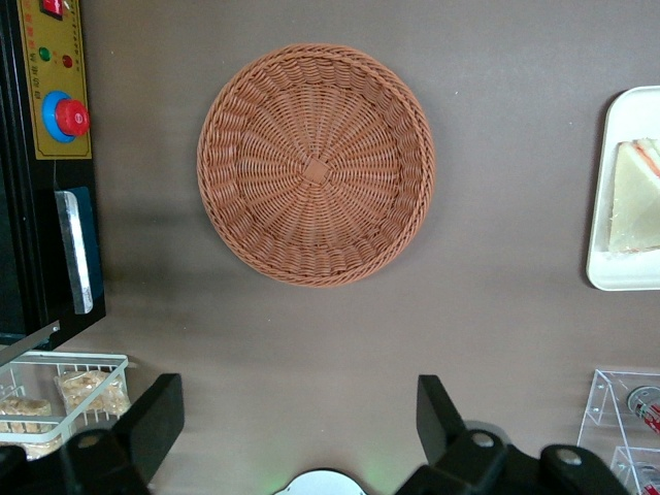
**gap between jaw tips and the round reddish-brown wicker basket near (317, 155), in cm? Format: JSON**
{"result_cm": 40.1}

